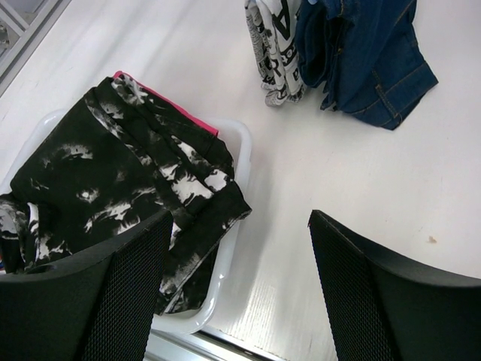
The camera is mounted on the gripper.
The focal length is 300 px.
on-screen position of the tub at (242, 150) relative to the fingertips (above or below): above
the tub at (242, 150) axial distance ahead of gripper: 18 cm
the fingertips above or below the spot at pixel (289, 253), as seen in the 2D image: above
